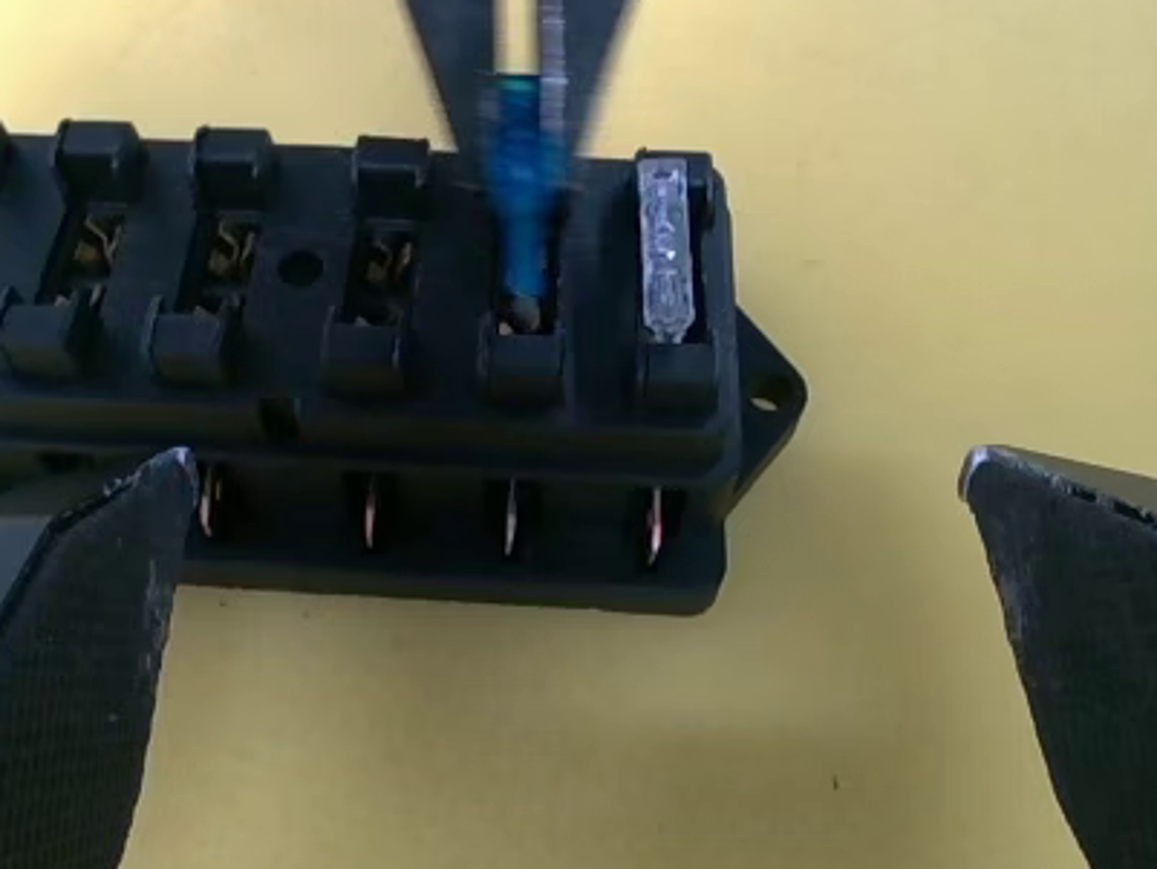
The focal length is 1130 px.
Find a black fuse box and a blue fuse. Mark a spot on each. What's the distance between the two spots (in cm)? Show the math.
Black fuse box: pixel (99, 295), depth ≈ 11.4 cm
Blue fuse: pixel (526, 160), depth ≈ 10.4 cm
Gap across the image ≈ 4.4 cm
Depth gap = 11.4 - 10.4 = 1.0 cm
Straight-line distance = √(gap across the image² + depth gap²) = √(4.4² + 1.0²) = 4.5 cm
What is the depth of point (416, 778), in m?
0.112
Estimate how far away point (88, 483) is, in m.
0.085
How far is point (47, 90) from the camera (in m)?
0.160
